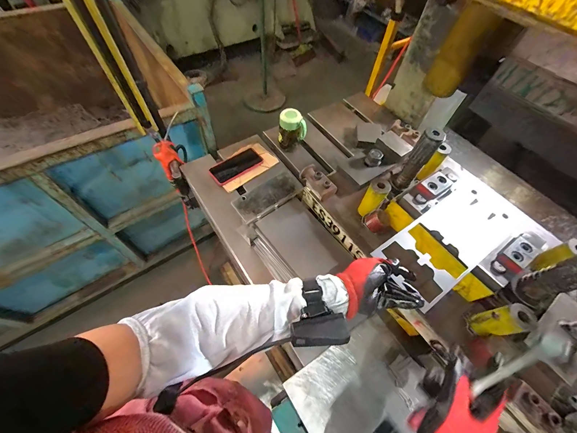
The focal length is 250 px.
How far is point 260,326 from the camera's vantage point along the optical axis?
318 mm

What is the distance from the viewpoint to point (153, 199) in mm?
1195

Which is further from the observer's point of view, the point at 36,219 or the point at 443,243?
the point at 36,219

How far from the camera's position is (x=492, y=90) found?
29.9 cm

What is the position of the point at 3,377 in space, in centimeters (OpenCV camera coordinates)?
(-135.4, 76.4, 118.7)

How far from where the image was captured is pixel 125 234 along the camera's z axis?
1.356m

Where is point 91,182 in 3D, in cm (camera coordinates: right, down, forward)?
(-76.2, -13.3, 96.7)

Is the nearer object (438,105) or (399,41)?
(438,105)

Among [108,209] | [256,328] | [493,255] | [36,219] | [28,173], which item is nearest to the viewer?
[256,328]

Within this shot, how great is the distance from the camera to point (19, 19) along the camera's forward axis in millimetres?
1065

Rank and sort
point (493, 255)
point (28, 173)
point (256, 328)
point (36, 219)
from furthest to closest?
point (36, 219) → point (28, 173) → point (493, 255) → point (256, 328)

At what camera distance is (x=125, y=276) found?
4.952 ft

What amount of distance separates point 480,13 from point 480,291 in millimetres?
423

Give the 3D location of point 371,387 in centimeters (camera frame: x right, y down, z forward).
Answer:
(16.9, 34.7, 50.8)

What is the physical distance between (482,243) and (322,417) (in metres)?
0.449

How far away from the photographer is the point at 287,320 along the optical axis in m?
0.325

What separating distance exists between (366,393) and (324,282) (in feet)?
1.044

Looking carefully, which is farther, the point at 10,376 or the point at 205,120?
the point at 10,376

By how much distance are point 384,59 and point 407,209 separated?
2.994 ft

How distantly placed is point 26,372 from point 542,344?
1.912 m

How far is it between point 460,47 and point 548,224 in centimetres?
113.0

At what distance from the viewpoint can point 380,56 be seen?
1.072 meters

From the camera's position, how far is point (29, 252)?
1.016 meters
